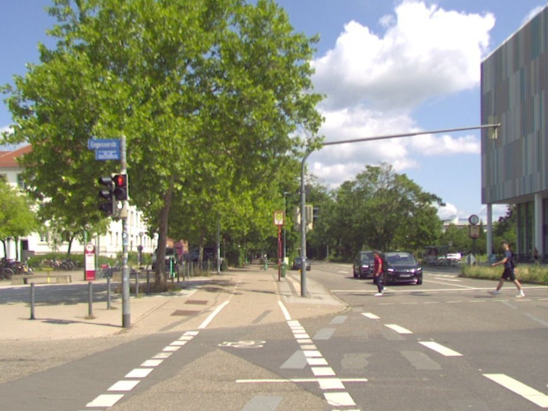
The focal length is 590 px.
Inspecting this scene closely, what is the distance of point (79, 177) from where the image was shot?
56.1 ft

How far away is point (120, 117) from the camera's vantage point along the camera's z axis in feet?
55.1

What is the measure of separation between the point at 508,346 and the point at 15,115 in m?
15.2

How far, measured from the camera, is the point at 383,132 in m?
21.4

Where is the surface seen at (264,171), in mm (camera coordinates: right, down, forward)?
(-443, -1412, 25796)

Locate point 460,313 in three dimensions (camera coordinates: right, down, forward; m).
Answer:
(4.24, 2.40, 13.52)

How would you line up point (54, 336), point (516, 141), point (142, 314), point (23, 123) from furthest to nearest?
point (516, 141)
point (23, 123)
point (142, 314)
point (54, 336)

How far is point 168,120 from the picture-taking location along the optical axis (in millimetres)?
16186

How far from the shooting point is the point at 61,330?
1120 centimetres

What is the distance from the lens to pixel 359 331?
10.6 metres

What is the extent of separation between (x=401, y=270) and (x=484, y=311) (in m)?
14.8

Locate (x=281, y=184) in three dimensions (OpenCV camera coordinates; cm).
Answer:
(25, -85, 2439)

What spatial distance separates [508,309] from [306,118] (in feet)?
29.5

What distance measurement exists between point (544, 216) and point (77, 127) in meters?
71.8

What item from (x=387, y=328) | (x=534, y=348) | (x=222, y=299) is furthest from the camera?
(x=222, y=299)

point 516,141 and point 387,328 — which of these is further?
point 516,141

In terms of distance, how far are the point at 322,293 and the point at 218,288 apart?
12.6 feet

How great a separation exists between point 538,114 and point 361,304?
59714 mm

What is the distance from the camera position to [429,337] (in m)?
9.58

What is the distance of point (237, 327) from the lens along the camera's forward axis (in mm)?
11188

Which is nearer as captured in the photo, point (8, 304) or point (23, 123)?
point (8, 304)

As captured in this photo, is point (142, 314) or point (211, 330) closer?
point (211, 330)

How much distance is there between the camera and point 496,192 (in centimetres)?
8033
